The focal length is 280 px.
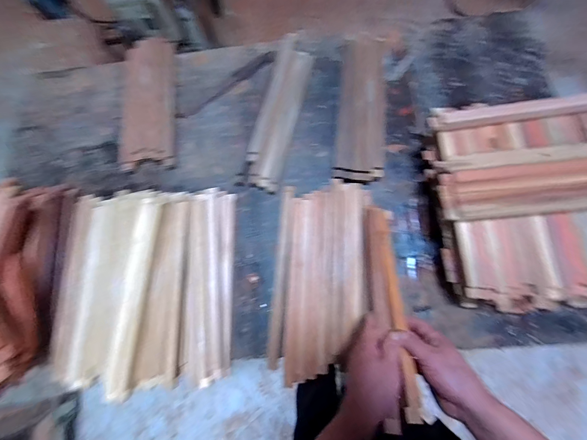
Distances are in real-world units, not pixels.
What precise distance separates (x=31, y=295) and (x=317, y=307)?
54.0 centimetres

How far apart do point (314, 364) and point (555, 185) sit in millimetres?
508

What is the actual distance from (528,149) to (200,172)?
2.184 feet

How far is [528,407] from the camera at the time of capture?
3.587 ft

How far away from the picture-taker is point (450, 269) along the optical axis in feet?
1.655

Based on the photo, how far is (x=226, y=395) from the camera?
3.887ft

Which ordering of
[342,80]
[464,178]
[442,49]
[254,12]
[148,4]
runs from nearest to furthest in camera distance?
1. [464,178]
2. [342,80]
3. [442,49]
4. [148,4]
5. [254,12]

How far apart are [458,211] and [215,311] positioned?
0.467m

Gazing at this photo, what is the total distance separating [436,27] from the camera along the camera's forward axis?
2.273ft

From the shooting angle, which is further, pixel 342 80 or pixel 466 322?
pixel 342 80

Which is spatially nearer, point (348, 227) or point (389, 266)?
point (389, 266)

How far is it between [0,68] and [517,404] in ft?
9.822

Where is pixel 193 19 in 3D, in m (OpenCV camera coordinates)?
(-0.456, -0.918, 1.269)

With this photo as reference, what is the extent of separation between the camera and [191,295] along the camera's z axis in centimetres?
53.2

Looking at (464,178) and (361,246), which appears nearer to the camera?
(464,178)

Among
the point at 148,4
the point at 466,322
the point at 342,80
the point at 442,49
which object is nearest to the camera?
the point at 466,322

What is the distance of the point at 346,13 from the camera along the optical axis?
1.723m

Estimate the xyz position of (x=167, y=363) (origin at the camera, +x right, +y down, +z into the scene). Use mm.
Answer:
(-225, 257, 498)

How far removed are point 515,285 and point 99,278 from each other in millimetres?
758

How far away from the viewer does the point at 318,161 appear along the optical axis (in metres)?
0.620

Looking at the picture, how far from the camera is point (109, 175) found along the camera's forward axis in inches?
26.67

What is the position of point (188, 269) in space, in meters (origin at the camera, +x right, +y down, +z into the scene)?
(-0.206, 0.097, 0.544)

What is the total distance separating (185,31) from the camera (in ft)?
4.120
